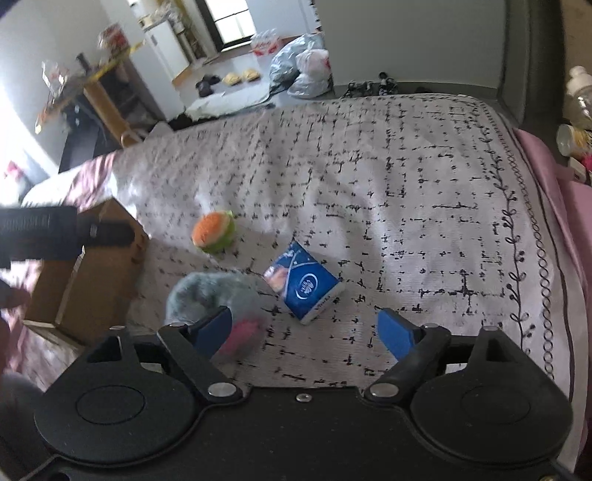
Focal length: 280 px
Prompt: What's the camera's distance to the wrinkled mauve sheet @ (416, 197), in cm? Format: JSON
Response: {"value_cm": 28.7}

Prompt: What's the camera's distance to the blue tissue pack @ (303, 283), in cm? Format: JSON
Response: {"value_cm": 24.6}

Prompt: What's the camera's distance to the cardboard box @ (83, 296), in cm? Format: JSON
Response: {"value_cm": 23.0}

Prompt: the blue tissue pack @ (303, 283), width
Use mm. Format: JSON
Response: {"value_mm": 47}

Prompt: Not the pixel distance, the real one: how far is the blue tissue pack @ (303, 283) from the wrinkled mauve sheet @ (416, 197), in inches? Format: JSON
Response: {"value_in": 6.2}

